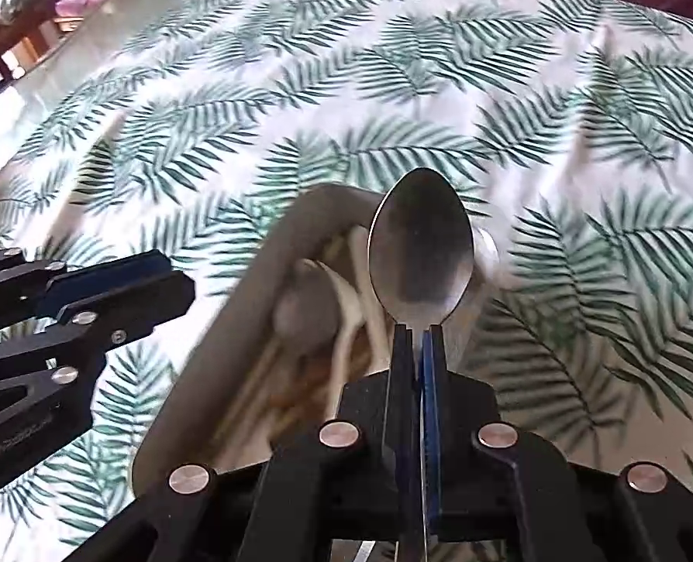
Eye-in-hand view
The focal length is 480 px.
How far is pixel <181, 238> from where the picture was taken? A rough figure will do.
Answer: Approximately 35 cm.
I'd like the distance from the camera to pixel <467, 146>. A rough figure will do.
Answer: 34 cm.
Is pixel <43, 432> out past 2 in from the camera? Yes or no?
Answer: yes
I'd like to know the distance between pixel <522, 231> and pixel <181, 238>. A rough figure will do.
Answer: approx 25 cm
